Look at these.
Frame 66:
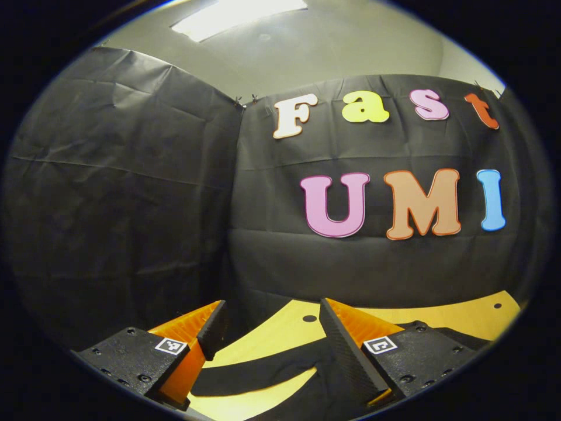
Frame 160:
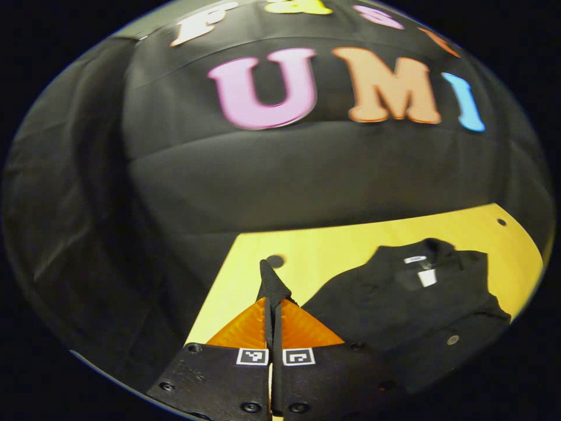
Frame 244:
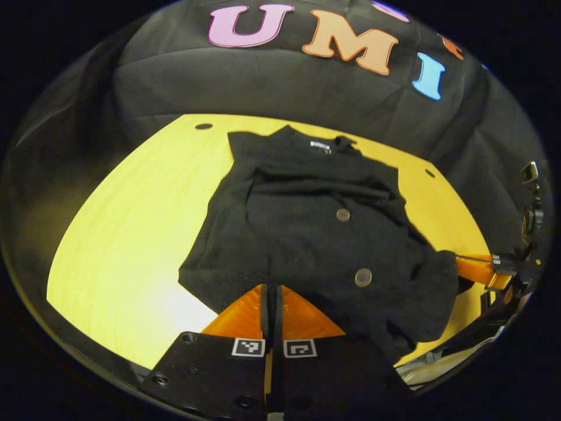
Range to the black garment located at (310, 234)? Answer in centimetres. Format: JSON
{"estimate_cm": 23.4}
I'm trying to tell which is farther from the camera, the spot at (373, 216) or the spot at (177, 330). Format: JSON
{"estimate": "spot at (373, 216)"}
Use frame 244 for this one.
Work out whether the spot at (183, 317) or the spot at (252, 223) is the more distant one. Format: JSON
{"estimate": "spot at (252, 223)"}
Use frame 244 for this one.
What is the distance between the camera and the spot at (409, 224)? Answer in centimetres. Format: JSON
{"estimate_cm": 26.2}
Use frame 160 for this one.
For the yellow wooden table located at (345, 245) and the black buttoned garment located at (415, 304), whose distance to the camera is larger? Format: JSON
{"estimate": "yellow wooden table"}
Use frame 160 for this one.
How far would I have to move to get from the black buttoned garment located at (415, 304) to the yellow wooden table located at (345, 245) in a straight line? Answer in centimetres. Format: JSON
{"estimate_cm": 23.7}
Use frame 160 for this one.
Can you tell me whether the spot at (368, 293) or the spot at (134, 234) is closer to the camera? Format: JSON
{"estimate": "spot at (368, 293)"}
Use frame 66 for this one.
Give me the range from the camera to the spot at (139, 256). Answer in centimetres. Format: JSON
{"estimate_cm": 48.9}
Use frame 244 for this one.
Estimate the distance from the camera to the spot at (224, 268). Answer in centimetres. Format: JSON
{"estimate_cm": 18.4}
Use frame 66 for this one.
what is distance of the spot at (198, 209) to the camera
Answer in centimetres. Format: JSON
{"estimate_cm": 78.0}
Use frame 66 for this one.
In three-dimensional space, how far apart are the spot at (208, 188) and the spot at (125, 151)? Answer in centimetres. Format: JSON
{"estimate_cm": 46.0}
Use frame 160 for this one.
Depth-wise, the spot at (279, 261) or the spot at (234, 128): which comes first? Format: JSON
{"estimate": "spot at (279, 261)"}
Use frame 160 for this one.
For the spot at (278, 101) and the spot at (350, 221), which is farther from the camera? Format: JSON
{"estimate": "spot at (350, 221)"}
